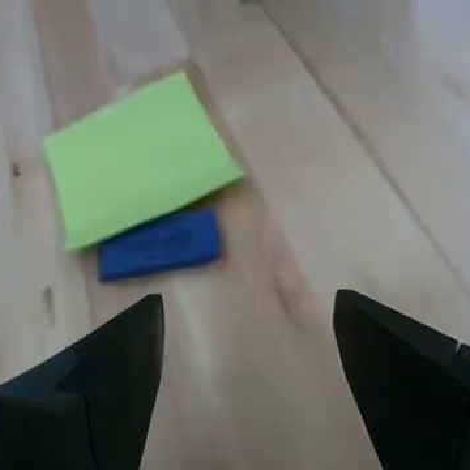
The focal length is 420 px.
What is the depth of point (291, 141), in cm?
17.7
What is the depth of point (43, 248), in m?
0.179
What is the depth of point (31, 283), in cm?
17.2
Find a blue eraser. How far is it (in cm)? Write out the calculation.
Location: (175, 243)
Opposite edges: (98, 255), (218, 234)
Span in pixels = sqrt((218 - 98)**2 + (255 - 234)**2) = 122 px
True span ~ 4.8 cm
Depth = focal length * true span / span in pixels = 420 * 4.8 / 122 = 16.5 cm
